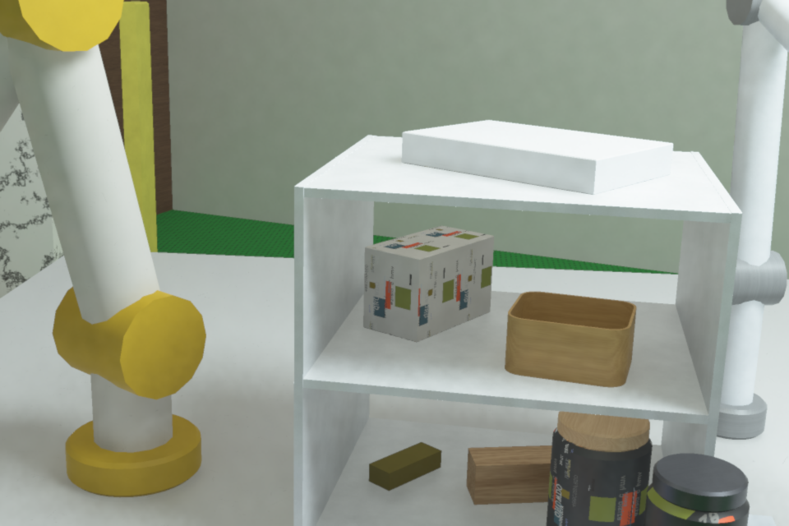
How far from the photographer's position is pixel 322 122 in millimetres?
4606

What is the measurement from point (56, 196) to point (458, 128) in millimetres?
358

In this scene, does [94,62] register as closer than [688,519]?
No

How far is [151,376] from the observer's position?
3.146ft

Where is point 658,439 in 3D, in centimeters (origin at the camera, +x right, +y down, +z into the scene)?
(28.8, 19.2, 113.3)

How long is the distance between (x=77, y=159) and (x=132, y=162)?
4.220ft

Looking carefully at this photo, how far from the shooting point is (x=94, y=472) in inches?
38.12

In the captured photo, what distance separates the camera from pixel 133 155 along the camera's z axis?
6.990 ft

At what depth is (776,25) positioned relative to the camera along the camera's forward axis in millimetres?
1009

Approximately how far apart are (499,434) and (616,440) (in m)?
0.296

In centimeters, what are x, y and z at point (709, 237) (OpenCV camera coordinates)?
(25.6, -2.0, 84.4)

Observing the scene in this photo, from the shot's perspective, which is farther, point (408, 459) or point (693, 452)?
point (408, 459)

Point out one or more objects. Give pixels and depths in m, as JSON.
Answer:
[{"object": "block", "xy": [509, 474], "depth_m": 0.959}, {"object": "tray", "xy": [568, 342], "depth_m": 0.834}]

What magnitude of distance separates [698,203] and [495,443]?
0.413 m

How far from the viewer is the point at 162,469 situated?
3.207 ft

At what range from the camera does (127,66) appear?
208.4 centimetres

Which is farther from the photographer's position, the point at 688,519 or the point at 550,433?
the point at 550,433

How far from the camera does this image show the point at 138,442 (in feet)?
3.243
